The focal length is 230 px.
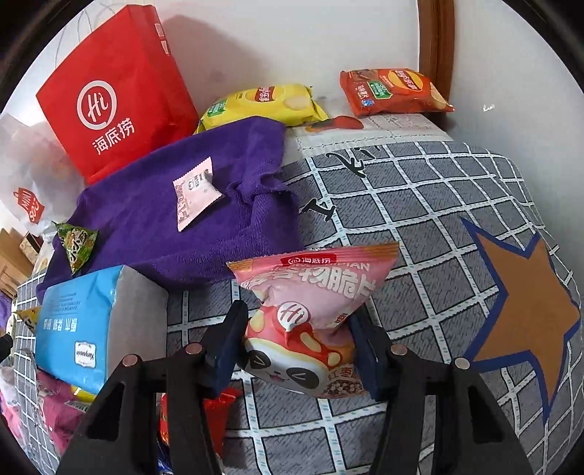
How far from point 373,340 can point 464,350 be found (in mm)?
80

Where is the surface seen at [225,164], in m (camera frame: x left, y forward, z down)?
(0.082, 0.237, -0.097)

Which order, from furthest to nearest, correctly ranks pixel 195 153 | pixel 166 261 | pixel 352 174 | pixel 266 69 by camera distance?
pixel 266 69
pixel 195 153
pixel 352 174
pixel 166 261

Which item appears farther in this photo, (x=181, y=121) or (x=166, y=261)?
(x=181, y=121)

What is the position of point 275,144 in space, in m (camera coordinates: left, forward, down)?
(0.022, 0.206, -0.103)

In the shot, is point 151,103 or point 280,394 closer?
point 280,394

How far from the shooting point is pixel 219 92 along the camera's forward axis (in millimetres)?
310

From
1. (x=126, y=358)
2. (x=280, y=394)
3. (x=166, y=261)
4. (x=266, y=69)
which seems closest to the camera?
(x=126, y=358)

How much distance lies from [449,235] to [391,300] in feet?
0.253

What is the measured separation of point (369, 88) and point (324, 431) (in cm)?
40.7

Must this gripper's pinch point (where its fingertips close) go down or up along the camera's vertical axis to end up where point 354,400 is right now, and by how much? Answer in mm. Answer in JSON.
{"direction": "down", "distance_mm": 47}

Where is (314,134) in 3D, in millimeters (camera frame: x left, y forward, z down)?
(-22, 261, -146)

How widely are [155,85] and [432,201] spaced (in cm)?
34.7

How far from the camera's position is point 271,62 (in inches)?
11.25

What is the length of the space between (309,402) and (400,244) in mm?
122

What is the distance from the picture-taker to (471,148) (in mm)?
210

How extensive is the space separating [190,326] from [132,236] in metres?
0.140

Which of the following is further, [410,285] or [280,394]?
[410,285]

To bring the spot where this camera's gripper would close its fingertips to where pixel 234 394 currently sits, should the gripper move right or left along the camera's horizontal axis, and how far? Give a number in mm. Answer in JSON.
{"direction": "left", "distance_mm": 37}

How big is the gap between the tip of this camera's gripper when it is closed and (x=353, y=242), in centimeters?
6.0

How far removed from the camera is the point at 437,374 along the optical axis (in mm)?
62

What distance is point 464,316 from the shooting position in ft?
0.367

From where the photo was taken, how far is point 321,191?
18.7 centimetres

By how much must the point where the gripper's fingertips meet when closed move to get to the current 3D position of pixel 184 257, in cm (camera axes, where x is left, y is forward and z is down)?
(7.2, 0.0, -3.1)

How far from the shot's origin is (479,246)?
0.138 meters

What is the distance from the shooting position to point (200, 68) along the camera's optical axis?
265 millimetres

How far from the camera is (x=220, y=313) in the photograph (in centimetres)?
14.4
